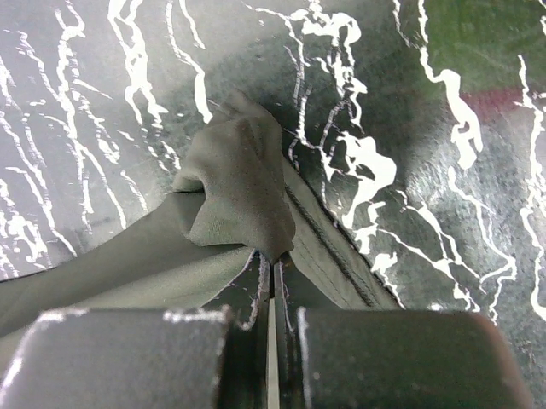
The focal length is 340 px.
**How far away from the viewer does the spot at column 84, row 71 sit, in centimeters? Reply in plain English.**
The depth of the spot at column 84, row 71 is 24.1 cm.

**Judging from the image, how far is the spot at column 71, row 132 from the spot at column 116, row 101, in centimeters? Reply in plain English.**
The distance of the spot at column 71, row 132 from the spot at column 116, row 101 is about 5.3 cm.

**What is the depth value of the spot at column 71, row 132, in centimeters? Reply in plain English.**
From where the picture was taken, the spot at column 71, row 132 is about 26.0 cm away.

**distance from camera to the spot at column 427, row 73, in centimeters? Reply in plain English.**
The distance between the lens and the spot at column 427, row 73 is 17.6 cm.

